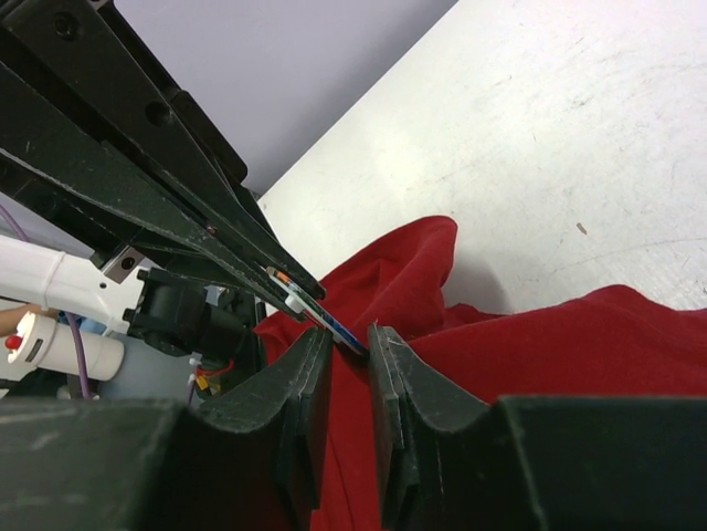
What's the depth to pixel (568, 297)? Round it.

32 cm.

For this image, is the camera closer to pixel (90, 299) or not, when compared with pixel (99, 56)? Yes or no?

No.

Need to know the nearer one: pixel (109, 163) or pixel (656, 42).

Pixel (109, 163).

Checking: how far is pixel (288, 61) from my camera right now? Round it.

63 cm.

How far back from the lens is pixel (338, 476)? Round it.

38 cm.

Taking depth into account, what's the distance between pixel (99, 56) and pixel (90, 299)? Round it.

38 cm.

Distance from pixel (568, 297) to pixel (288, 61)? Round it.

51 cm.

